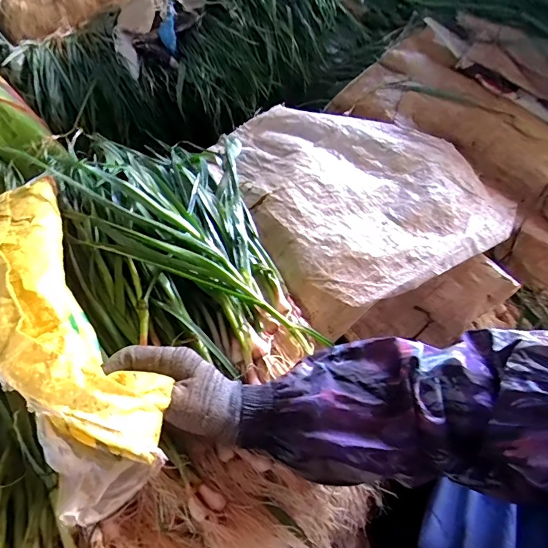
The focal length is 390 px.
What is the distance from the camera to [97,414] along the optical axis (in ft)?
0.766

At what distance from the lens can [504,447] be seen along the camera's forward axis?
10.94 inches

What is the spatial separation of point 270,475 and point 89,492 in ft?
0.575

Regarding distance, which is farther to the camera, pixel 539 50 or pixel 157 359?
pixel 539 50

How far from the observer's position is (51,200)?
1.579ft

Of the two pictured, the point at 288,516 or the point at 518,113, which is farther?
the point at 518,113

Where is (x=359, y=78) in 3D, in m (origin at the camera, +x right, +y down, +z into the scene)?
(0.194, -0.445, 0.885)

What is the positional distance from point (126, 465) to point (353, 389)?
179 millimetres

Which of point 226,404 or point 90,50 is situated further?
point 90,50

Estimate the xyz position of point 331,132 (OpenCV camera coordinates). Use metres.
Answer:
(0.103, -0.253, 0.690)

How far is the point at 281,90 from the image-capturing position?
39.39 inches

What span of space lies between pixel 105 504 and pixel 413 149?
0.622 m

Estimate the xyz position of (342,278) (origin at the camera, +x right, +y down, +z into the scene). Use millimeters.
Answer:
(82, 5, 465)

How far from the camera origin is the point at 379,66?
89.0 cm

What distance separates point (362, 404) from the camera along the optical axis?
31.0cm

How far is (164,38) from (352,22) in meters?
0.488

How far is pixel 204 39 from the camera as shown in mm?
932

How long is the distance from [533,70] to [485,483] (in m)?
0.867

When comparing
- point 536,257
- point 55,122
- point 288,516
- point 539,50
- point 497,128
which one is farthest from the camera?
point 55,122

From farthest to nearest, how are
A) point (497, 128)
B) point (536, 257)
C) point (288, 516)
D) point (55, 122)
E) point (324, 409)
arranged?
point (55, 122) → point (497, 128) → point (536, 257) → point (288, 516) → point (324, 409)

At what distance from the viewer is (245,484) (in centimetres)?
35.3

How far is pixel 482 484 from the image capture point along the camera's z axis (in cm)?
30.9

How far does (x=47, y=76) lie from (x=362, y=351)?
1.110m
